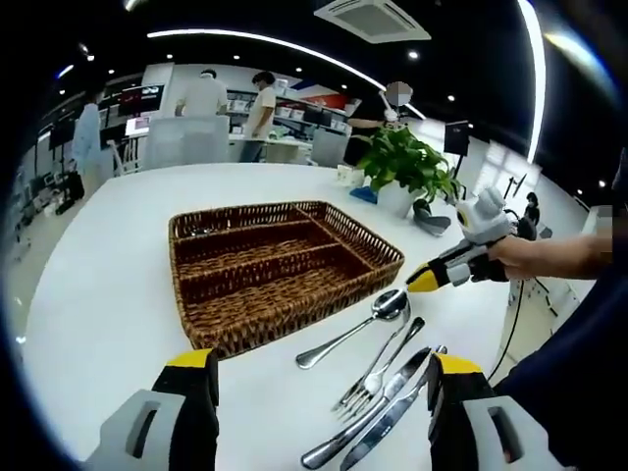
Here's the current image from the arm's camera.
| distant one of pixel <498, 226>, pixel <276, 428> | pixel <498, 226> |
| distant one of pixel <285, 119>, pixel <281, 392> | pixel <285, 119> |
| distant one of pixel <279, 384>, pixel <305, 86> | pixel <305, 86> |
| depth to pixel <263, 339> | 200mm |
| pixel <279, 384> → pixel <263, 339> length | 51mm |
